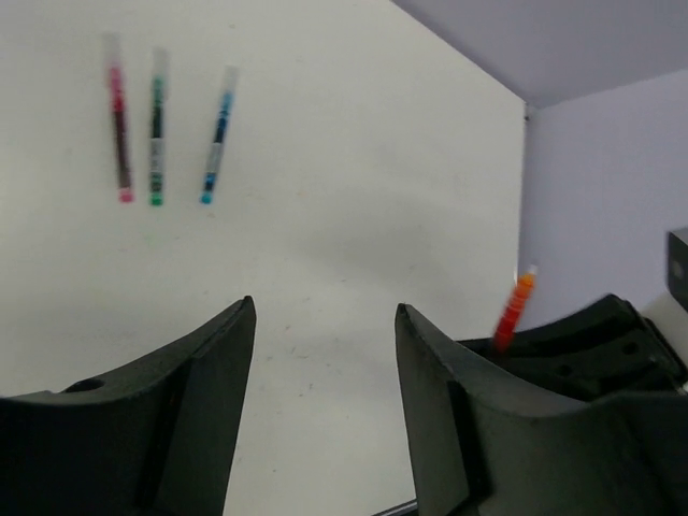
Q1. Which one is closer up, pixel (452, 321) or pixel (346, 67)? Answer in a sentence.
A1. Of pixel (452, 321) and pixel (346, 67), the one in front from the camera's view is pixel (346, 67).

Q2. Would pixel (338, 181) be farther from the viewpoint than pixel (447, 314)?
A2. No.

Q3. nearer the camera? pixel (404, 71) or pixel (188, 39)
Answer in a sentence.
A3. Between pixel (188, 39) and pixel (404, 71), the nearer to the camera turns out to be pixel (188, 39).

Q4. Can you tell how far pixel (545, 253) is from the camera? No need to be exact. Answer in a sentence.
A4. From where the picture was taken, pixel (545, 253) is about 82 centimetres away.

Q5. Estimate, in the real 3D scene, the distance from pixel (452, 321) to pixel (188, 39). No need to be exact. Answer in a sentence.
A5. Between pixel (452, 321) and pixel (188, 39), the distance is 52 centimetres.

